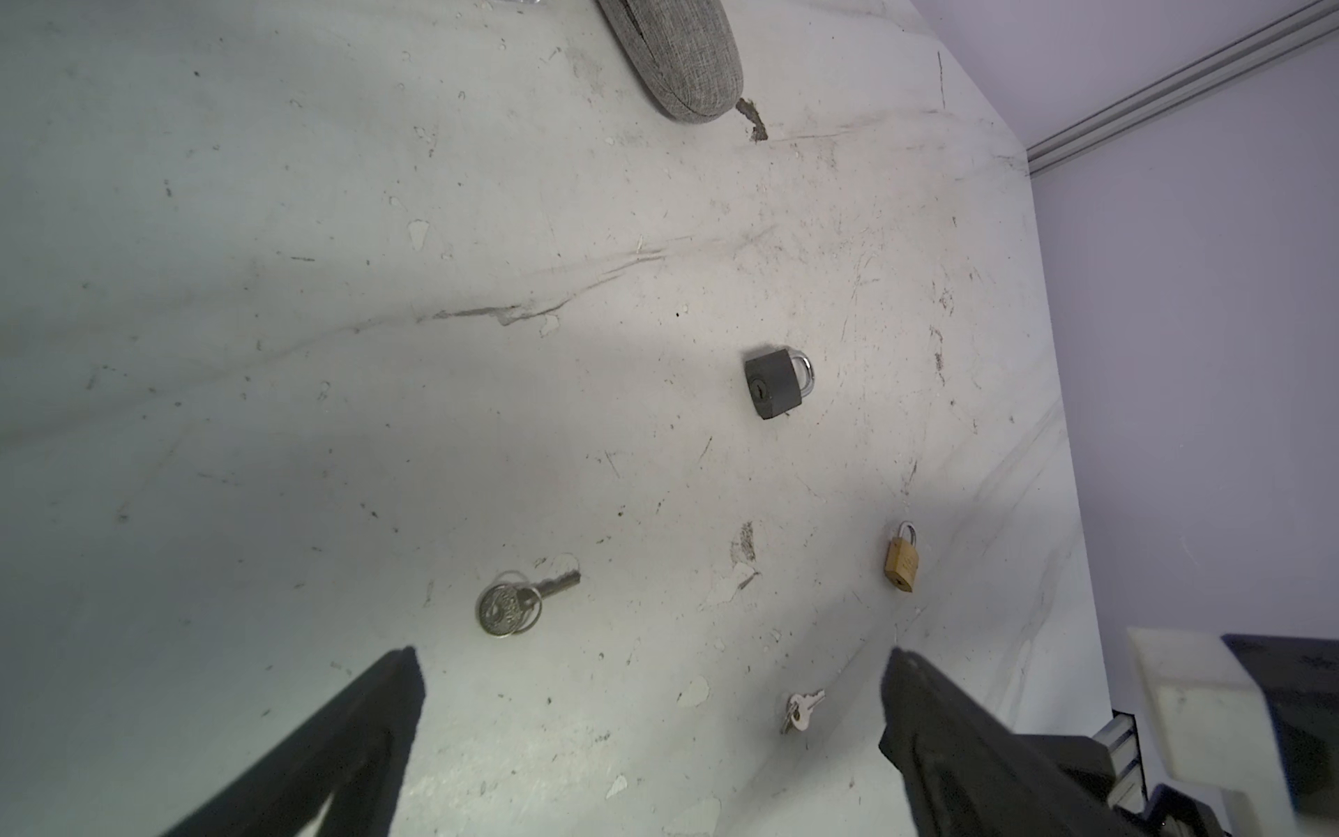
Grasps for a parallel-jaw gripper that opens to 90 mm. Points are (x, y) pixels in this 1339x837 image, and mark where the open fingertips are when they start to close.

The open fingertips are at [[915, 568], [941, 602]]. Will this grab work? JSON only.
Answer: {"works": false, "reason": "misses"}

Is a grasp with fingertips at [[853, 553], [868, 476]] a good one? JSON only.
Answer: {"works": false, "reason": "misses"}

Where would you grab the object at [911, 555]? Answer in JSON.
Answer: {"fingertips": [[886, 595], [900, 520]]}

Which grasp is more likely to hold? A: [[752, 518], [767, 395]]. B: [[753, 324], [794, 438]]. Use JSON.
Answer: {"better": "B", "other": "finger_hits_object"}

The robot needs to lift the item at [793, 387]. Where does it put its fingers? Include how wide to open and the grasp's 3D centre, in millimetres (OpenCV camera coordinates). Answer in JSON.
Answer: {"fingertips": [[759, 443], [780, 338]], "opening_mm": 65, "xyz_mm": [64, -13, 267]}

